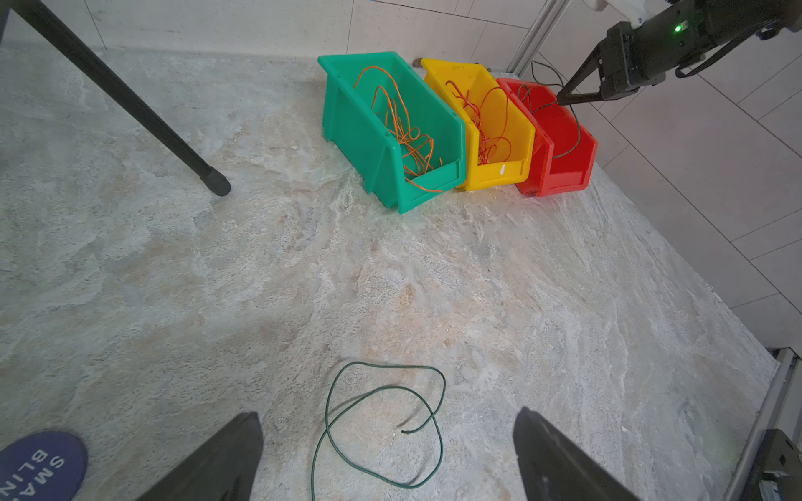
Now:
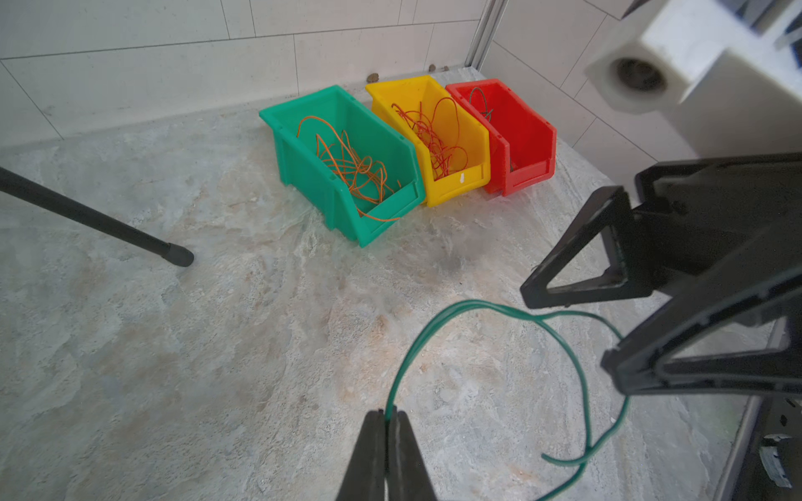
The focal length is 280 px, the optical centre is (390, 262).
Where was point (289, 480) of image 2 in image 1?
[306, 424]
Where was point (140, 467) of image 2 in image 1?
[154, 382]
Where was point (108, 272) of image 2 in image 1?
[142, 185]
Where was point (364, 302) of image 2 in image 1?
[394, 267]
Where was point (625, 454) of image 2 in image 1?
[633, 463]
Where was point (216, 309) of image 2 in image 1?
[247, 243]
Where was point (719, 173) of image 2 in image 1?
moved
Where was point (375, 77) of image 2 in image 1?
[421, 61]
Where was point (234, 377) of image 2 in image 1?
[260, 312]
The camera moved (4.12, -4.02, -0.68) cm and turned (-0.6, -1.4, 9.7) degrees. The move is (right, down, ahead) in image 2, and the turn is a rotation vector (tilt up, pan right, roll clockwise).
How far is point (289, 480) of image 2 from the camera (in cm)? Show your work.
Same point in image 1: (306, 424)
Lens distortion: small, but non-square pixels can throw off triangulation
Estimated depth ≈ 22.1 cm
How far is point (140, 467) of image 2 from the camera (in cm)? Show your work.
Same point in image 1: (154, 382)
Lens distortion: small, but non-square pixels can throw off triangulation
Estimated depth ≈ 20.8 cm
